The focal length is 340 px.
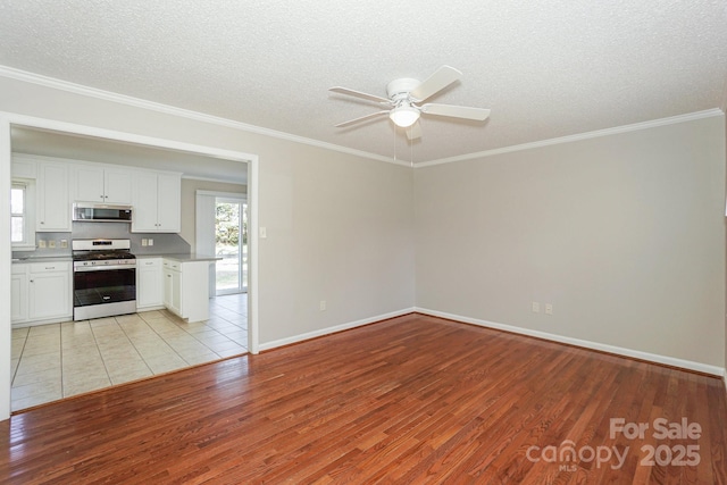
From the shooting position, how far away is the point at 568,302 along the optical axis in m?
3.97

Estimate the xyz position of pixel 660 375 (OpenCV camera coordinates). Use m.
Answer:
(2.76, 1.23, 3.13)

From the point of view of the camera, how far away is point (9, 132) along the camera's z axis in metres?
2.37

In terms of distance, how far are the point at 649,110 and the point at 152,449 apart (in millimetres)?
4721

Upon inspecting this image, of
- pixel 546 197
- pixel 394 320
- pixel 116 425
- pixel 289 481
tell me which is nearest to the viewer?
pixel 289 481

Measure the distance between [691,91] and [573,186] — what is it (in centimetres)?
137

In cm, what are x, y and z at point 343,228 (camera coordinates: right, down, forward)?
(-27, -19, 459)

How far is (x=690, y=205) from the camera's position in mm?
3203

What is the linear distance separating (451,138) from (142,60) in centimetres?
307

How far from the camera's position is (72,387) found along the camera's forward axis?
2.82m

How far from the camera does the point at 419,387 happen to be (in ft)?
9.50

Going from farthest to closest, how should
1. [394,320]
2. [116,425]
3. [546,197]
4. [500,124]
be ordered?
1. [394,320]
2. [546,197]
3. [500,124]
4. [116,425]

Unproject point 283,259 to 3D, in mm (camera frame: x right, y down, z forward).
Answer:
(-934, 199, 3932)

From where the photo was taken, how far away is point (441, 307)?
522 cm

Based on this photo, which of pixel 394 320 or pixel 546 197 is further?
pixel 394 320

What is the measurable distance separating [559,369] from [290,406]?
255 centimetres

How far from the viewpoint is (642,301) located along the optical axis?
137 inches

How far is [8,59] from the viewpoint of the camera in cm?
220

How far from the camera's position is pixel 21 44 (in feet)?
6.70

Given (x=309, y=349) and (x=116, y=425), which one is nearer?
(x=116, y=425)

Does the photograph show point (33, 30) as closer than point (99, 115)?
Yes

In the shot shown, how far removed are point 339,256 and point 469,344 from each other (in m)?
1.97

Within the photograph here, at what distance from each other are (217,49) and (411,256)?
13.4ft
